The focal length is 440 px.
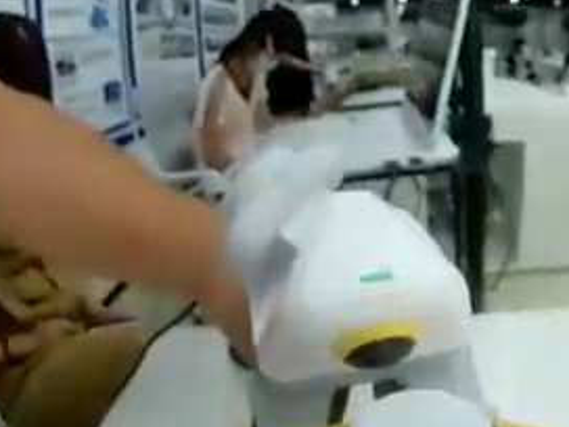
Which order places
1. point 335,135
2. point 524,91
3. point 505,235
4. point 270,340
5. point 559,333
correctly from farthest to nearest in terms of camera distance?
point 524,91 > point 505,235 > point 335,135 > point 559,333 > point 270,340

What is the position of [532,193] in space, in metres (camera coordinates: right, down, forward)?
(0.996, -0.091, 1.601)

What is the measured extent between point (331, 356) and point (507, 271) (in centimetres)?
196.4

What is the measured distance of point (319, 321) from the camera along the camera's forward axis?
122 mm

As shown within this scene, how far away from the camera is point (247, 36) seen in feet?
5.14

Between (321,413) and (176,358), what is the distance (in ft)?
0.97

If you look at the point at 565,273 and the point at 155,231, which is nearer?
the point at 155,231

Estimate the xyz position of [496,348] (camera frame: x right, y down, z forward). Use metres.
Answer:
(0.181, 0.120, 0.343)

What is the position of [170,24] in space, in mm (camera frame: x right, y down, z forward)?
(-859, -1277, 2825)

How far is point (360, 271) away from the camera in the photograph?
122 millimetres

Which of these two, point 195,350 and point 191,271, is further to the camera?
point 195,350

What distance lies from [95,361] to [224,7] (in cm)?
373.5

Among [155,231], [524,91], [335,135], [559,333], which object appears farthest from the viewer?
[524,91]

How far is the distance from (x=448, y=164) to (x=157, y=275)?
0.32 m

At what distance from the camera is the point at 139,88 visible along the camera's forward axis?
8.298 ft

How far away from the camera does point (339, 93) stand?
1563 mm

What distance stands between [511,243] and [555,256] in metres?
0.22

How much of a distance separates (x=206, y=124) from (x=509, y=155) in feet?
3.85

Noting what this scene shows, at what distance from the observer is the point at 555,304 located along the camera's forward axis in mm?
1529

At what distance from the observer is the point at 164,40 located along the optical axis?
2.78m

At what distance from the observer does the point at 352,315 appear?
119 mm

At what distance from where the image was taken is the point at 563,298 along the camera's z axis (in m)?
1.56

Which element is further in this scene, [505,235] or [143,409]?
[505,235]
